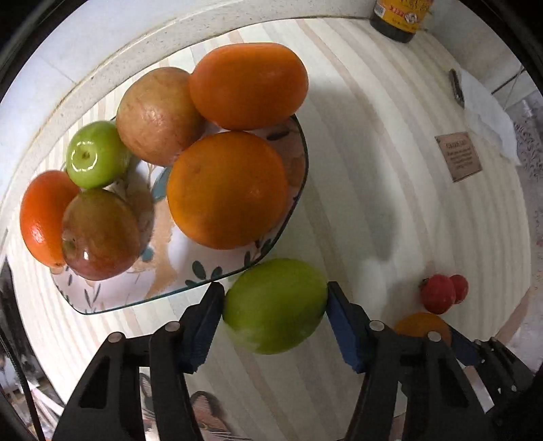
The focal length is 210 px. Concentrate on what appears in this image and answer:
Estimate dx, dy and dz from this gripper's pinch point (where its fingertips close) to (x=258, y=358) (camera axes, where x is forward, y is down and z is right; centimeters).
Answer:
(0.9, 6.5, -1.1)

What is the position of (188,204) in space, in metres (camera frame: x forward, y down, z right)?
(0.087, -0.012, -0.038)

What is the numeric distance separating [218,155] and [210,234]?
0.04 metres

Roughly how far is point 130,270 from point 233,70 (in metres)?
0.15

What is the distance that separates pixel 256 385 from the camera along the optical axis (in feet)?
0.46

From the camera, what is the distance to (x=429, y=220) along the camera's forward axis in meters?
0.14

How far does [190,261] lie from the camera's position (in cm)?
12.8

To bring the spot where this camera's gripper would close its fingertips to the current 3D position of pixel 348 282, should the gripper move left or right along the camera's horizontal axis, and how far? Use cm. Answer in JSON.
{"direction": "right", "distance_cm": 5.4}

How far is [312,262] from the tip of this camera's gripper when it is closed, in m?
0.03

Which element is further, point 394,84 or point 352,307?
point 394,84

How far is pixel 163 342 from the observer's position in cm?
6.2

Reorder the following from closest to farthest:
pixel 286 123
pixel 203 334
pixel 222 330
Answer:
pixel 203 334, pixel 286 123, pixel 222 330

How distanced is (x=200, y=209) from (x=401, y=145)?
165 mm

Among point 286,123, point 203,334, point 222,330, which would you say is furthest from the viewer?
point 222,330

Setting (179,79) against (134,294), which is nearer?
(179,79)

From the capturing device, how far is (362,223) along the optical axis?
0.14 meters

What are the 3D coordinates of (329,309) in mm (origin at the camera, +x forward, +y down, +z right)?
(105, 43, 31)

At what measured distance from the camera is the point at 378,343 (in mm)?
62

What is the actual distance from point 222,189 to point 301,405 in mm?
187

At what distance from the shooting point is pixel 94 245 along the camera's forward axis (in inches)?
3.47

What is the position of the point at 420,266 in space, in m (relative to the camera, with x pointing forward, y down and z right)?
(0.139, 0.030, 0.122)

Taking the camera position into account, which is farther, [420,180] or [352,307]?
[420,180]

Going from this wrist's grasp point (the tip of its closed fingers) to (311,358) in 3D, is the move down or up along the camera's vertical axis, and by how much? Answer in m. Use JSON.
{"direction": "down", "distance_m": 0.065}

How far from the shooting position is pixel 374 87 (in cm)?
14.6

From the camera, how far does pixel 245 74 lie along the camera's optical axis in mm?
71

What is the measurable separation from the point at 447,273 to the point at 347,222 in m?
0.12

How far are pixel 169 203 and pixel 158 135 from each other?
41 mm
